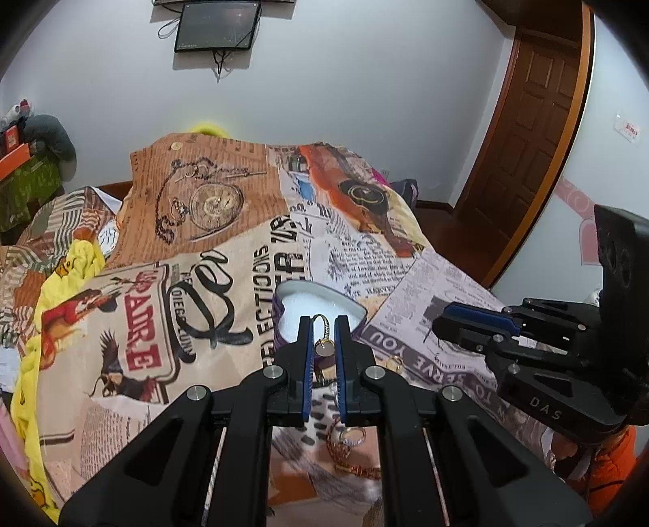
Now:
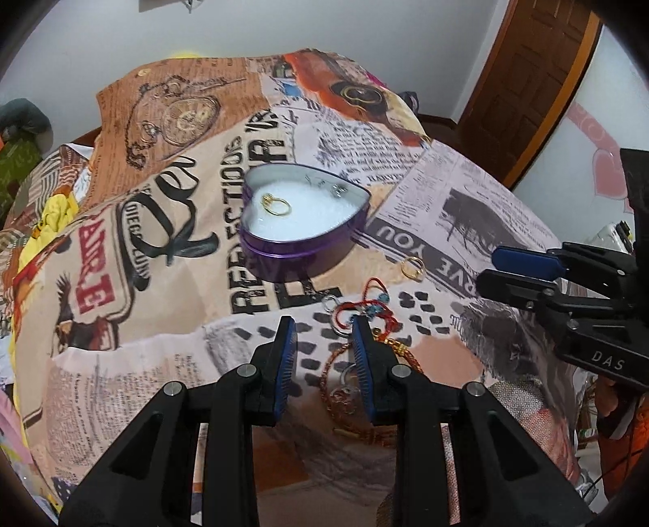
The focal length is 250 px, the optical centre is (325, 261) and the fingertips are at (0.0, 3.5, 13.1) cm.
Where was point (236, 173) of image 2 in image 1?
[265, 280]
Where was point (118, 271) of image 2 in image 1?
[165, 344]
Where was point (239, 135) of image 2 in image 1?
[266, 244]
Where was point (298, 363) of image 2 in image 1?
[312, 424]
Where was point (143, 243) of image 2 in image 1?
[187, 325]
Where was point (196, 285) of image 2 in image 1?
[236, 367]
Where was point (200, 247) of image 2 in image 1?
[238, 338]
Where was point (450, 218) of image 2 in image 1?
[428, 323]
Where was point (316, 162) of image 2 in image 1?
[327, 276]
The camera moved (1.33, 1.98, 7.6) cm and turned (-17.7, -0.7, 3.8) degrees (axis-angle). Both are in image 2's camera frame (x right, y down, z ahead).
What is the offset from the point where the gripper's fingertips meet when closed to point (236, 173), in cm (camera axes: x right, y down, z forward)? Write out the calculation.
Match in image 1: (265, 280)
Lens distortion: too large to triangulate
Depth by eye ≈ 21.6 cm
Right of the camera ≈ -8.4 cm
Down from the camera ≈ -8.3 cm
From the fingertips = (right, down, depth) - fingertips = (-8.4, -8.3, 21.6) - (0.0, 3.5, 13.1) = (-8.4, -11.8, 8.5) cm
If I closed now, would that point be between the fingertips? no
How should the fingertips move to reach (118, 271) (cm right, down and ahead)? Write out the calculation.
Match in image 1: (165, 344)
Lens distortion: too large to triangulate
Depth by eye ≈ 15.6 cm
Right of the camera ≈ -17.4 cm
Down from the camera ≈ 0.9 cm
From the fingertips = (right, down, depth) - fingertips = (-17.4, 0.9, 15.6) - (0.0, 3.5, 13.1) = (-17.4, -2.6, 2.5) cm
If I closed now, would that point be between the fingertips? no
